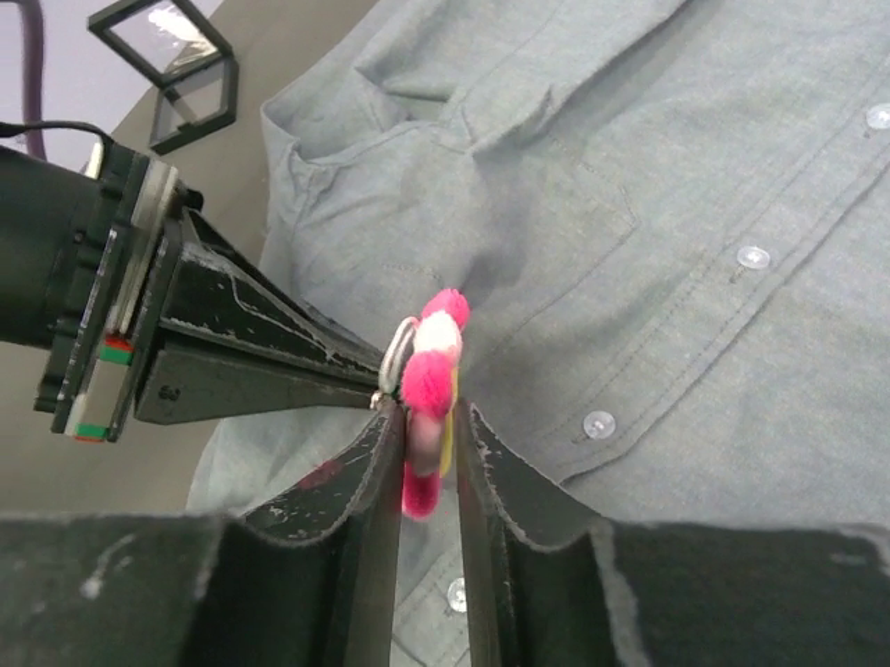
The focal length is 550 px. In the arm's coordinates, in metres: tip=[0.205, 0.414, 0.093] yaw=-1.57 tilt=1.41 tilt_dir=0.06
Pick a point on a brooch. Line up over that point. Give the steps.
Brooch: at (431, 374)
Spot straight below the gripper: (431, 411)
Error right in the picture ~ 0.005 m
Error up in the picture ~ 0.004 m
Picture right, in the arm's axes = (cos(yaw), sin(yaw)) = (cos(-1.57), sin(-1.57)) = (0.001, -1.000)
Picture up, in the arm's axes = (-sin(yaw), cos(yaw)) = (1.000, 0.001)
Move = error right * picture right + error up * picture up = 0.005 * (0.001, -1.000) + 0.004 * (1.000, 0.001) = (0.004, -0.005) m
Target = tip + move = (0.205, 0.414) + (0.004, -0.005) = (0.209, 0.409) m
Length of the move = sqrt(0.004**2 + (-0.005)**2) = 0.006 m
Lined up before moving (within 0.02 m)? 0.006 < 0.02, so yes
